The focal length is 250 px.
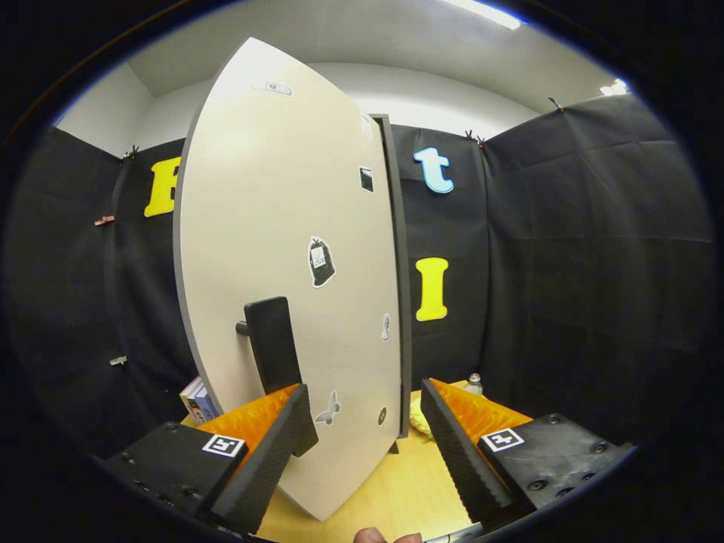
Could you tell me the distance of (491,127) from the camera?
1.11 metres

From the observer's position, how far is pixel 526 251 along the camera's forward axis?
2.969 feet

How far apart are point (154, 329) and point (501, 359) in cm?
153.1

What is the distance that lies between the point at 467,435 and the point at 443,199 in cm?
112.2

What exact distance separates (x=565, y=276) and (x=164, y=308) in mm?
1513

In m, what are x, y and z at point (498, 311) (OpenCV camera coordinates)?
(0.661, 0.218, 1.057)

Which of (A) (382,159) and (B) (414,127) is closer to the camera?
(A) (382,159)

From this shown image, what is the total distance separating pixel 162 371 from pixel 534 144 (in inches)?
72.35

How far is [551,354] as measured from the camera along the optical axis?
743 millimetres

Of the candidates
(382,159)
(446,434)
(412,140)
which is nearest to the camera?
(446,434)

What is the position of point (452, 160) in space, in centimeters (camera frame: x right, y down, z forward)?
(44.2, -63.4, 105.1)

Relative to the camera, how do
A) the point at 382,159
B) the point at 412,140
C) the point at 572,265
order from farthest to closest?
the point at 412,140, the point at 572,265, the point at 382,159

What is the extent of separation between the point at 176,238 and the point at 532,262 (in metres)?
1.13

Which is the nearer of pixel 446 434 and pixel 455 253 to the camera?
pixel 446 434

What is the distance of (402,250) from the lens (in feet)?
1.42

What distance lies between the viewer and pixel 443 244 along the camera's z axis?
1053 millimetres

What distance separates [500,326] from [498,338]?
0.07m

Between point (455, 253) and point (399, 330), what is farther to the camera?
point (455, 253)

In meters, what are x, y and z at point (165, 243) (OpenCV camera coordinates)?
(-0.744, -0.130, 0.717)

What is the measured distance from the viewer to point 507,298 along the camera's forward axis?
3.352 ft

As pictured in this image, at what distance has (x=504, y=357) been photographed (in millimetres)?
1004

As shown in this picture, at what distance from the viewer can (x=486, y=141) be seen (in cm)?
102.9

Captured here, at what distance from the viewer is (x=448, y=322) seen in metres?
1.07
